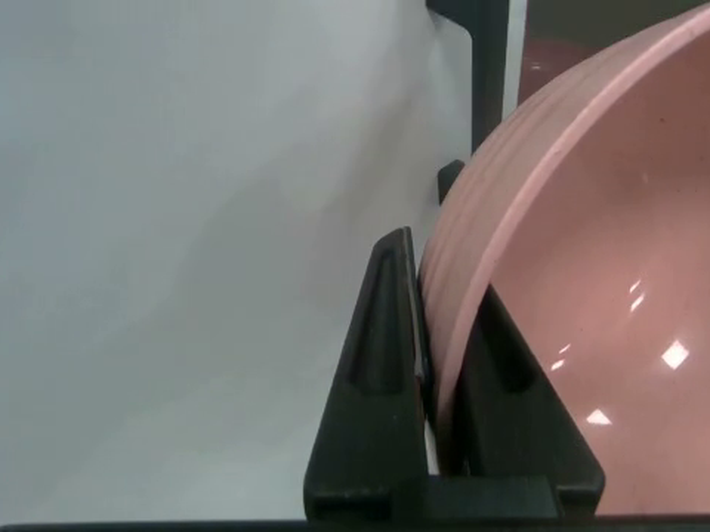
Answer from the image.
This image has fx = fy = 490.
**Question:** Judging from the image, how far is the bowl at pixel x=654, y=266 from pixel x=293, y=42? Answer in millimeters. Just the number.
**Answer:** 131

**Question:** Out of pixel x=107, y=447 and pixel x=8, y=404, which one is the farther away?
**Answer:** pixel x=107, y=447

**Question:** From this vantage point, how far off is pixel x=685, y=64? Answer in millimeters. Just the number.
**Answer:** 109

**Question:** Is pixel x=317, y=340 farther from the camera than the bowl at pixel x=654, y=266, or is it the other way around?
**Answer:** pixel x=317, y=340

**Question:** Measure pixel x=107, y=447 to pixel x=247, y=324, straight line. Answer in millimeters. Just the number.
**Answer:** 67

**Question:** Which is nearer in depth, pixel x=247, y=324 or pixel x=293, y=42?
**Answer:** pixel x=293, y=42

